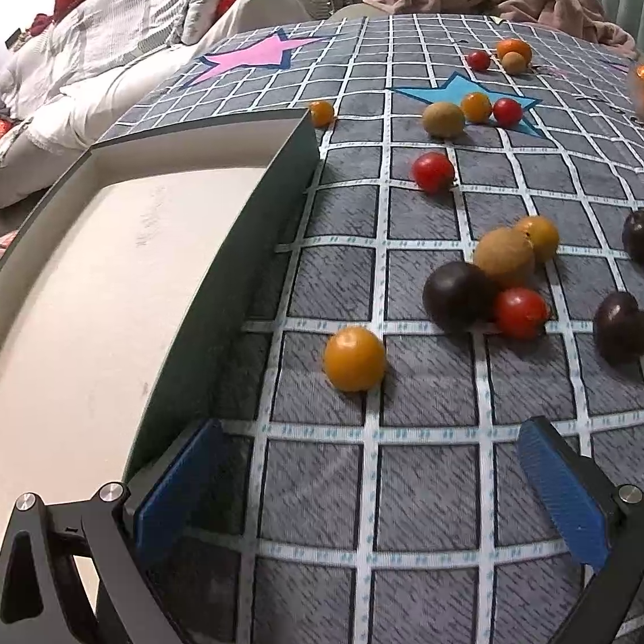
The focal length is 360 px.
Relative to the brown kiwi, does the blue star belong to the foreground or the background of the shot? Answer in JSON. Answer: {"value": "the background"}
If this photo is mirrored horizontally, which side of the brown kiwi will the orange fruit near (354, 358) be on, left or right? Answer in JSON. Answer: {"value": "right"}
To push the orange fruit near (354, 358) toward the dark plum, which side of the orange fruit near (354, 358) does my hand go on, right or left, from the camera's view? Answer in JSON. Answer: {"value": "left"}
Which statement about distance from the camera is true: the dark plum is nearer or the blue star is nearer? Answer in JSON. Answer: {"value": "the dark plum is nearer"}
